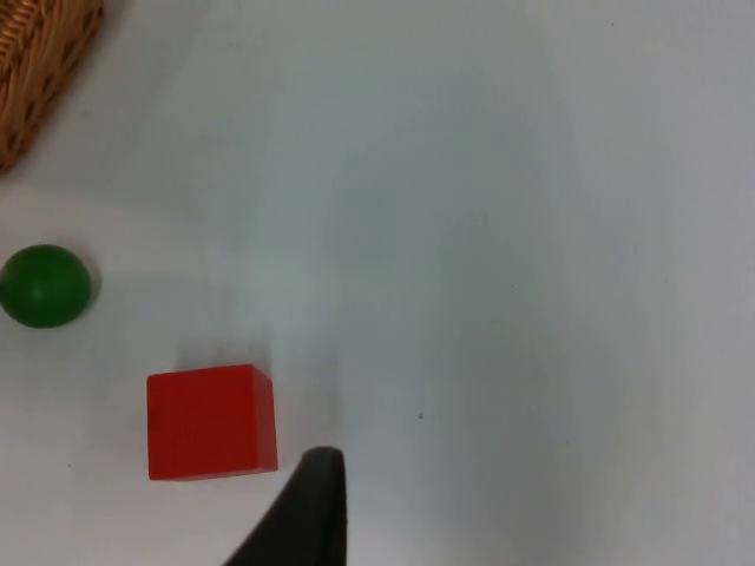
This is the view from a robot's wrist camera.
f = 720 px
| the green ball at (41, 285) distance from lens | 365 mm. |
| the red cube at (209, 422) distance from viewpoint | 329 mm. |
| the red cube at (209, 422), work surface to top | 51 mm. |
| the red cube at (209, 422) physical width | 61 mm. |
